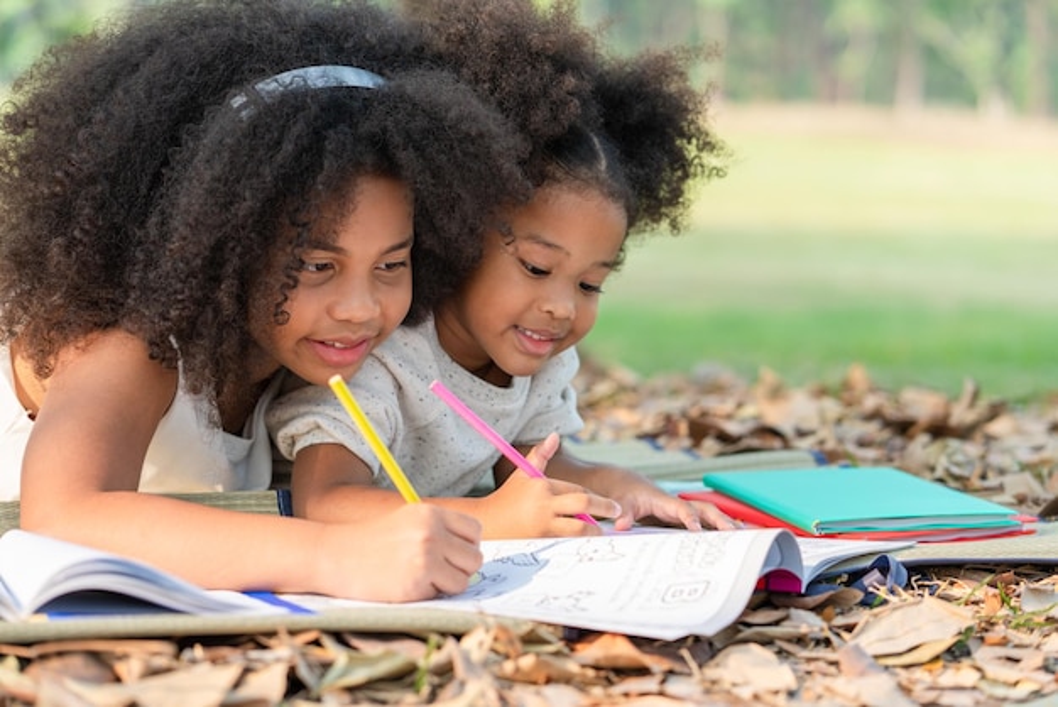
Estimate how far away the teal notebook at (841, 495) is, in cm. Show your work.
Opposite edges: (703, 477), (1017, 523)
Real size: about 23.2 cm
Apparent size = sqrt((1017 - 703)^2 + (523 - 477)^2) = 317 px
Focal length: about 2710 px
Distance from the camera = focal length * real size / apparent size = 2710 * 23.2 / 317 = 198.3 cm
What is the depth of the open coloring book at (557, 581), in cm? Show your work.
Opposite edges: (285, 597), (907, 542)
Real size: about 38.7 cm
Apparent size = sqrt((907 - 285)^2 + (597 - 542)^2) = 624 px
Distance from the camera = focal length * real size / apparent size = 2710 * 38.7 / 624 = 168.1 cm
